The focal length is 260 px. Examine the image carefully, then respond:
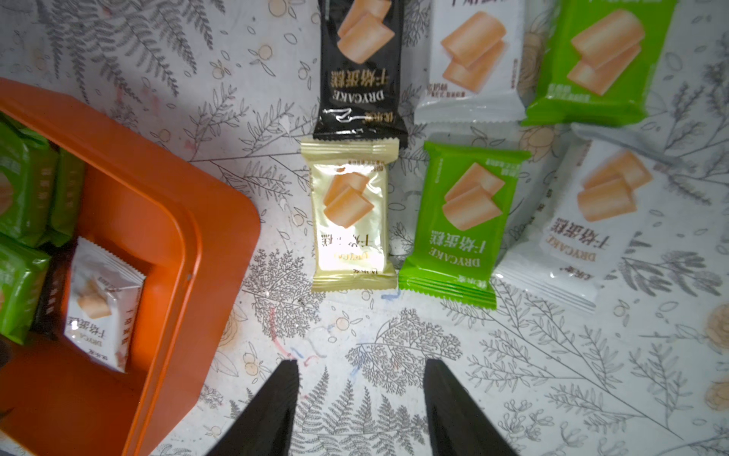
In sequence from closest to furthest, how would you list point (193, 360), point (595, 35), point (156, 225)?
1. point (595, 35)
2. point (193, 360)
3. point (156, 225)

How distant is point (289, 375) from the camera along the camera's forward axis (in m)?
0.085

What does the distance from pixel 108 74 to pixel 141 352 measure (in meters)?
0.193

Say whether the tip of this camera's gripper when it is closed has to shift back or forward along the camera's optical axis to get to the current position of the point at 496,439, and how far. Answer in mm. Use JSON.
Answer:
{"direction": "back", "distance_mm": 35}

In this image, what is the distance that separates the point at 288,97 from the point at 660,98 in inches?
7.73

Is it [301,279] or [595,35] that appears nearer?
[595,35]

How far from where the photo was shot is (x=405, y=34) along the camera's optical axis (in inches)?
5.53

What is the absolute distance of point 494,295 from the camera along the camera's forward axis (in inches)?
5.60

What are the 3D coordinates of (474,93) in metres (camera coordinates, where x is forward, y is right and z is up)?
(0.126, 0.056, 0.062)

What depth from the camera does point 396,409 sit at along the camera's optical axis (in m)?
0.177

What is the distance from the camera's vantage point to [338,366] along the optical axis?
179 millimetres

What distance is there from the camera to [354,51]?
0.131 metres

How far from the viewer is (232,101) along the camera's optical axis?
0.532ft

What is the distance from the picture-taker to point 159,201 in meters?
0.113

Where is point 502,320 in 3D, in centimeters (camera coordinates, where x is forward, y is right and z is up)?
(15.6, 8.7, -5.3)

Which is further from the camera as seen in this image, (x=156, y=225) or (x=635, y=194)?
(x=156, y=225)

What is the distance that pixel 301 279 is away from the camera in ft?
0.570

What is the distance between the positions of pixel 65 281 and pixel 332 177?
24.1 cm

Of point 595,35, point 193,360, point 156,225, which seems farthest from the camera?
point 156,225

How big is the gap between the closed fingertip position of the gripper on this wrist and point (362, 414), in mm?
113

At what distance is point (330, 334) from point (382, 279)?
0.060 meters

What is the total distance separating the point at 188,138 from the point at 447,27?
168 millimetres

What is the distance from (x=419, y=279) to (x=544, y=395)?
0.107 m

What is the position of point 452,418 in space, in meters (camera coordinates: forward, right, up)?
(0.069, 0.025, -0.048)

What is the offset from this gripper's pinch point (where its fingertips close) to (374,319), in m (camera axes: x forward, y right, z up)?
(0.074, 0.008, -0.006)

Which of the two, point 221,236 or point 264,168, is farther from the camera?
point 264,168

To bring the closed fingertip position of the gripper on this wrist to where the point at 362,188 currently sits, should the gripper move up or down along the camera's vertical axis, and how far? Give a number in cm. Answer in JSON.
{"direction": "up", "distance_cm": 7.1}
